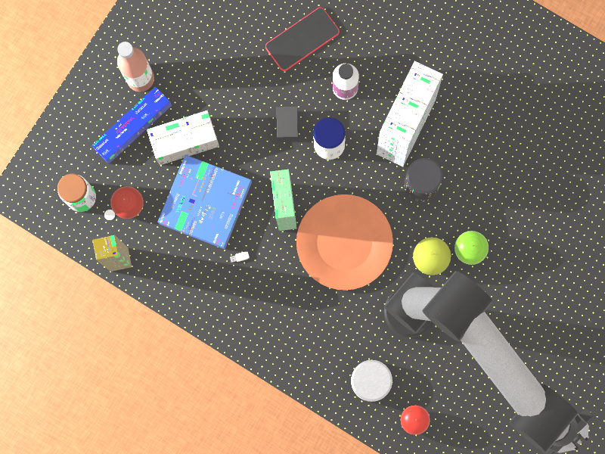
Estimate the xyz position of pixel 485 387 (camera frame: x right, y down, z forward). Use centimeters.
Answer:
(38.2, 33.3, 298.1)

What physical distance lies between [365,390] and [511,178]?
1.808ft

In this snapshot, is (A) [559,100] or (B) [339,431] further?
(B) [339,431]

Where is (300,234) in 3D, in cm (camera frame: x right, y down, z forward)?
(-0.4, 1.5, 302.4)

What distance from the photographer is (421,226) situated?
9.958ft

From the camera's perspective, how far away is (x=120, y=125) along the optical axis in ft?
9.988

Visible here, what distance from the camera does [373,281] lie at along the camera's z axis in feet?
9.906

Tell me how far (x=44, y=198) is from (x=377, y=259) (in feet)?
2.378

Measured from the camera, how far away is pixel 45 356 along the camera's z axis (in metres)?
3.813

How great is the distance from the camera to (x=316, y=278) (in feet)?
9.872

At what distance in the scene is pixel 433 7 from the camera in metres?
3.108

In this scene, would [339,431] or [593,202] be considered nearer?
[593,202]

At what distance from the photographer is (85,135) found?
121.32 inches

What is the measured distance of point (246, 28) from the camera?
3110mm

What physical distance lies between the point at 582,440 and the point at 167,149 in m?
1.054

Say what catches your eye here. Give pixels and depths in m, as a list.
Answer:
- bottle (345,81): 2.967 m
- box (183,138): 3.003 m

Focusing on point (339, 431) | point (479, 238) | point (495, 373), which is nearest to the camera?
point (495, 373)

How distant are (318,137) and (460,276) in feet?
2.107
